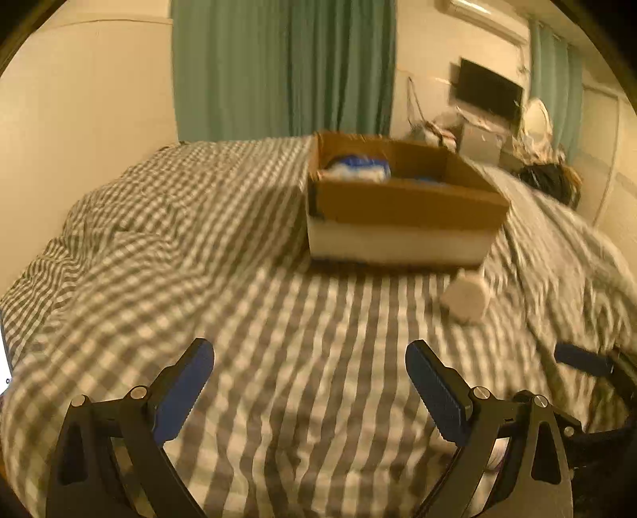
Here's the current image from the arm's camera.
Operator: depth check: the point at <391, 407> vs the point at <280, 76>, which is farther
A: the point at <391, 407>
B: the point at <280, 76>
Robot: B: the point at <280, 76>
Operator: Where along the depth axis is the point at <174, 358>, counting from the camera?
A: 7 cm
B: 3 cm
C: 4 cm
D: 13 cm
Robot: D: 13 cm
Operator: Which object lies further away from the lens, the point at <388, 441> or the point at <438, 240>?
A: the point at <388, 441>
B: the point at <438, 240>
Robot: B: the point at <438, 240>
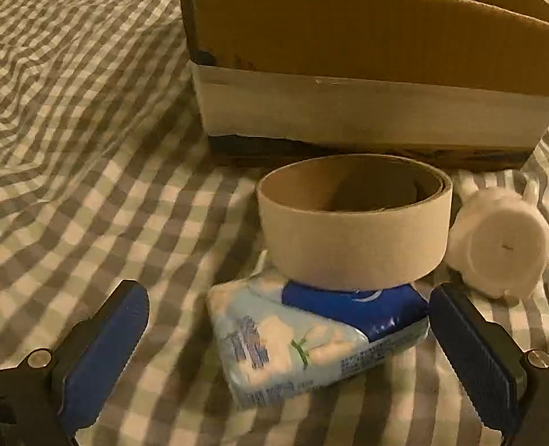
Operator: depth check: the point at <8, 132> vs the point at <293, 419>, which is farther
A: the point at <293, 419>
B: the point at <8, 132>
Robot: B: the point at <8, 132>
Operator: Where along the depth axis is the point at <132, 338>, counting from the camera?
A: 20 cm
B: 2 cm
C: 10 cm
D: 5 cm
Robot: C: 10 cm
Operator: Which object lies further away from the lens, the point at <332, 136> or the point at <30, 22>?
A: the point at <30, 22>
B: the point at <332, 136>
Robot: A: the point at <30, 22>
